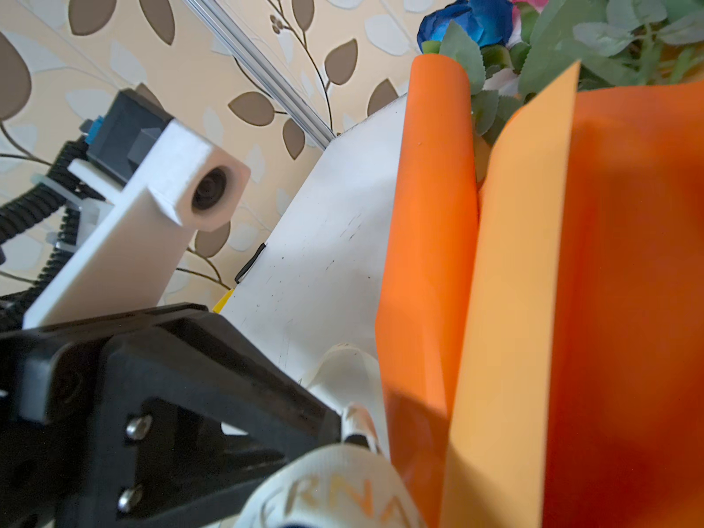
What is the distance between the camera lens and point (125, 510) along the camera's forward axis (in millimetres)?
86

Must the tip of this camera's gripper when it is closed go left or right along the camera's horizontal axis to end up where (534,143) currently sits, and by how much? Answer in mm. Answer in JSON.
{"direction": "right", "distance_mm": 50}

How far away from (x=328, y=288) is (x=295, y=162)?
1.578ft

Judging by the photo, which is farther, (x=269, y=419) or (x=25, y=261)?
(x=25, y=261)

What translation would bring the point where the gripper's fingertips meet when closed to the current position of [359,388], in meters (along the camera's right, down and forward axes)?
(0.009, 0.029, 0.102)

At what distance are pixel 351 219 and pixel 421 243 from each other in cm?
23.5

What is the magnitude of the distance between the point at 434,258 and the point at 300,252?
0.318m

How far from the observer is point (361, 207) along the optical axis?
13.92 inches

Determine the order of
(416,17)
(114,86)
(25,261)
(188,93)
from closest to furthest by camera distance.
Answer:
(416,17) → (25,261) → (114,86) → (188,93)

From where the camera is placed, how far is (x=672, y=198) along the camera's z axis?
0.084 meters

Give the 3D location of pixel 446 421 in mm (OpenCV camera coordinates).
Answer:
(29, 45, 93)

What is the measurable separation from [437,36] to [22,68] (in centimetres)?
62.8

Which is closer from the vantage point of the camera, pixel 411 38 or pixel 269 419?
pixel 269 419

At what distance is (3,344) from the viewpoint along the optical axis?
81mm

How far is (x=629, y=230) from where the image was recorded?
86 millimetres

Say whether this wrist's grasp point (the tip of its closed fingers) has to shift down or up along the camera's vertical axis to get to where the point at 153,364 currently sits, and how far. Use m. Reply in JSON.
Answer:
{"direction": "up", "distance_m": 0.021}

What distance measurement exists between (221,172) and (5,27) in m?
0.641

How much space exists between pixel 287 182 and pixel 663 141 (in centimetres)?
66.5

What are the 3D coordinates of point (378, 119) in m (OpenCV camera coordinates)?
(0.044, -0.233, 0.504)

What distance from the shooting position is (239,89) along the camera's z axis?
0.620 meters

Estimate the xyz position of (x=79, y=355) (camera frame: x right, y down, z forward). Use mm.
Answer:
(-78, 24, 82)

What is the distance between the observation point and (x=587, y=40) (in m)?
0.163

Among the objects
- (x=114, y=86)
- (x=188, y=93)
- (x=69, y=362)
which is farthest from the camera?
(x=188, y=93)

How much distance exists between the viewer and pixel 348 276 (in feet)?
0.950

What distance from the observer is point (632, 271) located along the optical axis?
8.4 cm

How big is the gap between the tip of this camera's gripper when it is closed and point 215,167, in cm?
10.2

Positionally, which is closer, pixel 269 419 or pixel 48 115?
pixel 269 419
